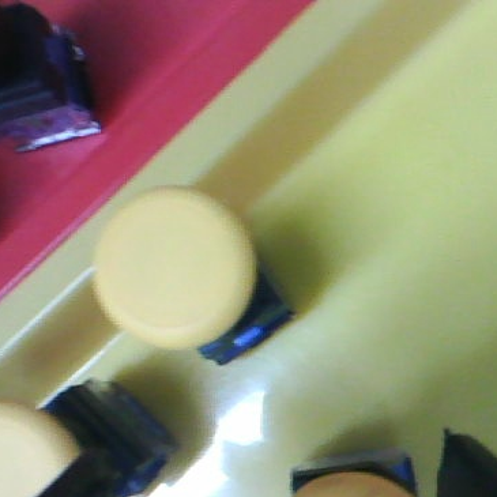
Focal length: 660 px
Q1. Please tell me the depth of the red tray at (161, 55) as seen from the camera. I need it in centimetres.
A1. 24cm

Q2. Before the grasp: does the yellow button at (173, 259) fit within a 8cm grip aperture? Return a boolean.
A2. True

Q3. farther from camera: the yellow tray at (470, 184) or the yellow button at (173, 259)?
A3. The yellow tray

